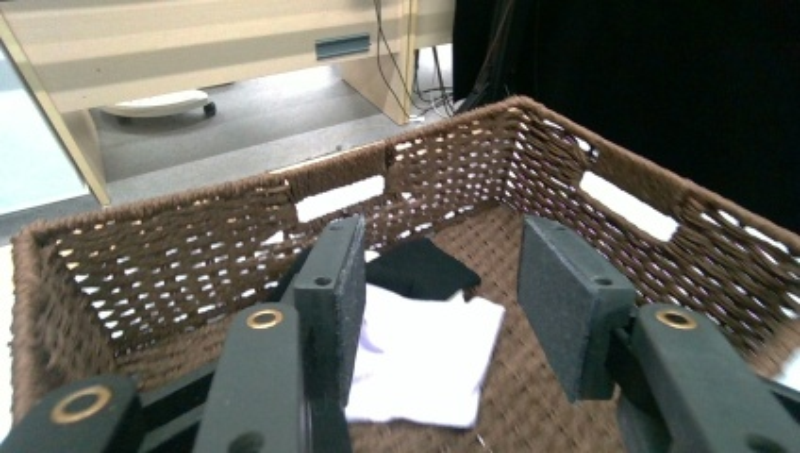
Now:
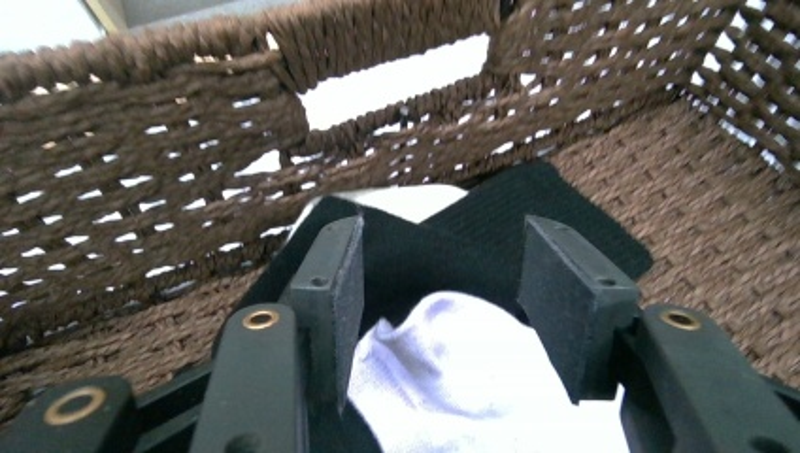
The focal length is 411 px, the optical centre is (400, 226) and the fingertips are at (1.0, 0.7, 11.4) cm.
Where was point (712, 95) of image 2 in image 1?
[515, 200]
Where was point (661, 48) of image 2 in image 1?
[477, 178]
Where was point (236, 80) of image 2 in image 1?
[270, 197]
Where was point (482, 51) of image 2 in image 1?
[380, 183]
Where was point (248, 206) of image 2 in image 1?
[266, 261]
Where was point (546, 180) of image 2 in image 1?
[428, 247]
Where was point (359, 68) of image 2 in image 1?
[322, 192]
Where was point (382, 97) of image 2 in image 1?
[333, 206]
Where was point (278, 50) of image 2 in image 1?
[288, 185]
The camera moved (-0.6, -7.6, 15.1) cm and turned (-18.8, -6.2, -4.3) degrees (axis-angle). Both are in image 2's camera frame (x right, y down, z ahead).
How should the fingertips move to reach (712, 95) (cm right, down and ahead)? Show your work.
Match in image 1: (515, 200)
Lens distortion: small
Without the rotation = (515, 200) rotated by (18.8, 6.2, 4.3) degrees = (583, 64)
Shift in x = 583 - 712 = -129 px
Pixels from centre = 583 - 400 = 183 px
Depth = (focal length * move right - pixels from centre * move ahead) / shift = (411 * (-0.6) - 183 * 15.1) / (-129) = (-246.6 - 2763.3) / (-129) = -3009.9 / (-129) = 23.3 cm
Right of the camera: about 17.9 cm
Down from the camera: about -7.6 cm
From the fingertips = (right, down, depth) - fingertips = (17.9, -7.6, 23.3) - (1.0, 0.7, 11.4) = (16.9, -8.3, 11.9) cm
Would closing now pinch that exact spot? no
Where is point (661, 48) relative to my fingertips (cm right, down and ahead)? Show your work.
Match in image 1: (477, 178)
Lens distortion: small
Without the rotation = (477, 178) rotated by (18.8, 6.2, 4.3) degrees = (544, 35)
Shift in x = 544 - 661 = -117 px
Pixels from centre = 544 - 400 = 144 px
Depth = (focal length * move right - pixels from centre * move ahead) / shift = (411 * (-0.6) - 144 * 15.1) / (-117) = (-246.6 - 2174.4) / (-117) = -2421 / (-117) = 20.7 cm
Right of the camera: about 13.3 cm
Down from the camera: about -9.1 cm
From the fingertips = (right, down, depth) - fingertips = (13.3, -9.1, 20.7) - (1.0, 0.7, 11.4) = (12.3, -9.8, 9.3) cm
Would closing now pinch that exact spot? no
